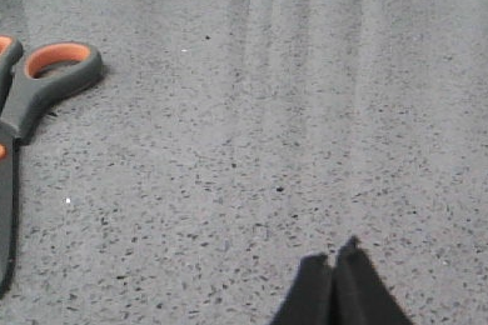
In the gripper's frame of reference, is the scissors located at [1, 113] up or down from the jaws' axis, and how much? down 2.1 cm
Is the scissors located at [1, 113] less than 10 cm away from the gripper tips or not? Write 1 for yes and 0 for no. 0
